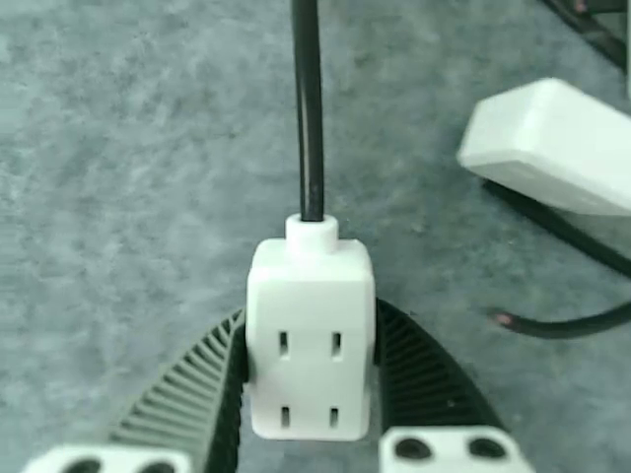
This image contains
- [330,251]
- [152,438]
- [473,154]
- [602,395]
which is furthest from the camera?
[602,395]

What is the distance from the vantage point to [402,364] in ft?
0.319

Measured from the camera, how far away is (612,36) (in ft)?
0.455

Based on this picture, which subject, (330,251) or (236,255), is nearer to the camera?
(330,251)

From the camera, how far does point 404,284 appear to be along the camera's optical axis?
0.141m

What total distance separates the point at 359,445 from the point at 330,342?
6.2 cm

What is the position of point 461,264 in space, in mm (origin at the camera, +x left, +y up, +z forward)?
(-47, -9, 142)

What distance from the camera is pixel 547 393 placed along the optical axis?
0.486 ft

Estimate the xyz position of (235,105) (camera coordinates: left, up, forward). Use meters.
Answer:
(0.024, 0.039, 0.133)

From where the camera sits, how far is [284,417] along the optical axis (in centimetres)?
11.1

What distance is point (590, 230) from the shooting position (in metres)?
0.144

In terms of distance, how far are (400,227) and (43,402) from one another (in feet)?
0.404

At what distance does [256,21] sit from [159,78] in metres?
0.033

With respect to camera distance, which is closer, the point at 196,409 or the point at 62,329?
the point at 196,409

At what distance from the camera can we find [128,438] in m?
0.078

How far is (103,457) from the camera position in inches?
2.79

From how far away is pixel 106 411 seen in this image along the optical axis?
0.139 metres

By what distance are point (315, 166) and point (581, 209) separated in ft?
0.285

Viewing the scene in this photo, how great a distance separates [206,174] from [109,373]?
0.068 m

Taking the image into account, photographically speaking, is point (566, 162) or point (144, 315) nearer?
point (566, 162)

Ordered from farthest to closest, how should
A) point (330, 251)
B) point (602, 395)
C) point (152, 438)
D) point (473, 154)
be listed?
point (602, 395) > point (473, 154) > point (330, 251) > point (152, 438)

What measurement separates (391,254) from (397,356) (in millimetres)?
46

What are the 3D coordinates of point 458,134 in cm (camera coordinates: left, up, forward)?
(-4.5, 3.2, 13.8)
